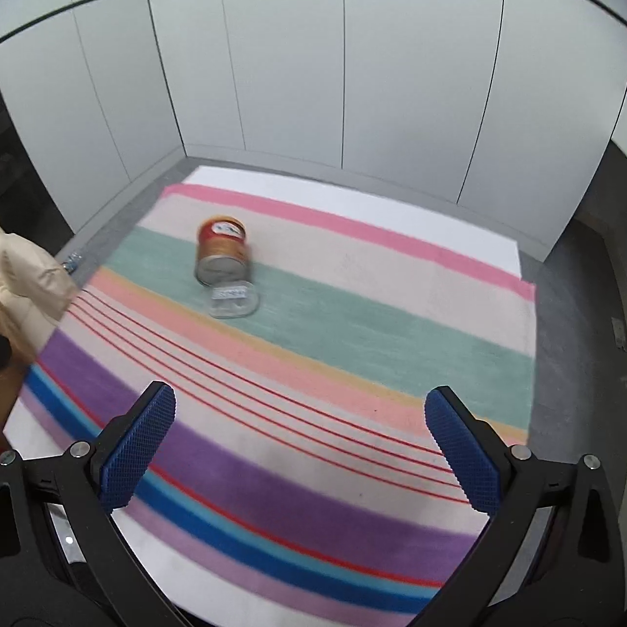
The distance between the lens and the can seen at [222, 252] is 288 mm.
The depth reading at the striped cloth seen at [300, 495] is 206 mm.
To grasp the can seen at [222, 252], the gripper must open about 53 mm.
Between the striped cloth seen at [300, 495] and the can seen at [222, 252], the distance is 233 mm.
